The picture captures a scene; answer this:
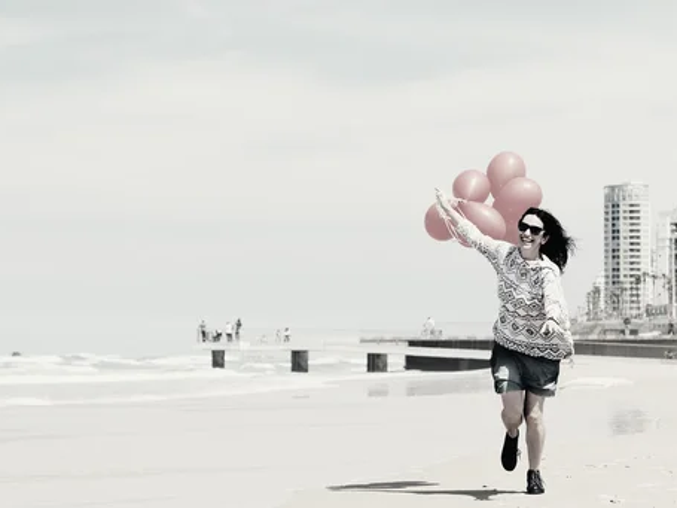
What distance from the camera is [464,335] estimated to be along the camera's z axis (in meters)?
69.8

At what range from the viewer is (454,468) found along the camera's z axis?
33.6 ft

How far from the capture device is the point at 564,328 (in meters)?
8.21

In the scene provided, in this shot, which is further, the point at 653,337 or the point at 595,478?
the point at 653,337

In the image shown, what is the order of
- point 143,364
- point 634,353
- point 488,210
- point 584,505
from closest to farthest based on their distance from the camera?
point 584,505 → point 488,210 → point 634,353 → point 143,364

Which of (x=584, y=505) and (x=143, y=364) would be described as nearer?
(x=584, y=505)

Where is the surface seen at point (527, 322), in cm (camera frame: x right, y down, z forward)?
(122, 44, 838)

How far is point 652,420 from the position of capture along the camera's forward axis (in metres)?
16.2

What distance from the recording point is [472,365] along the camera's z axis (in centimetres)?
5855

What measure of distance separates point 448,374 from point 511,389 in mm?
32310

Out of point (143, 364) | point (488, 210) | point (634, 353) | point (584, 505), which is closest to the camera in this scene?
point (584, 505)

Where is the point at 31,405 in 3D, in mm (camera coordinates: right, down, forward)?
(-5499, 2725, 23567)

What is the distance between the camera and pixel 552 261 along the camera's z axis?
28.3 feet

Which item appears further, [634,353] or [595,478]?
[634,353]

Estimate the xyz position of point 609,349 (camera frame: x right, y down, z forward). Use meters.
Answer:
(11.25, 3.96, 53.76)

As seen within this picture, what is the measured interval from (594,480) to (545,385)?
113 centimetres

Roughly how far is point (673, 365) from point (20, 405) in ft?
83.5

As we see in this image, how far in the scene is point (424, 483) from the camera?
939 centimetres

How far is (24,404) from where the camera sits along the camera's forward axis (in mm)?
24343

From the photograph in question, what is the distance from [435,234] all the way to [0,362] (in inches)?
2473

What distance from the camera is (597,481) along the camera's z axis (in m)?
9.06

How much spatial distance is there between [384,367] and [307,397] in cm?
3465

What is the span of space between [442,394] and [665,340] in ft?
161
